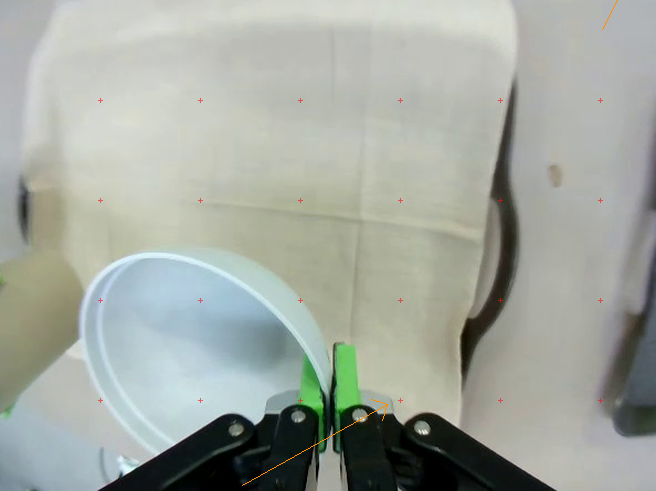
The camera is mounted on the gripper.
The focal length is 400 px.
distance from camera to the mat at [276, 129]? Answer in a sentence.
It's 27.2 cm away.
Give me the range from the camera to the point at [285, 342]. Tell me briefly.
Close to 16.1 cm.
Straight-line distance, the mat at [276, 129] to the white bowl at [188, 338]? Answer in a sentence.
I get 16.3 cm.
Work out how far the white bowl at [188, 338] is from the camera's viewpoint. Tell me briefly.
16.8 cm.
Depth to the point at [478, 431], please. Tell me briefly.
Somewhere near 30.0 cm.
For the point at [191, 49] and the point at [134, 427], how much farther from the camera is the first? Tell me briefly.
Close to 11.0 cm.
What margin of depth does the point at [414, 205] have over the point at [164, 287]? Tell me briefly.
About 10.7 cm.
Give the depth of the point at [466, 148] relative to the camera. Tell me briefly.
24.2 cm, roughly.
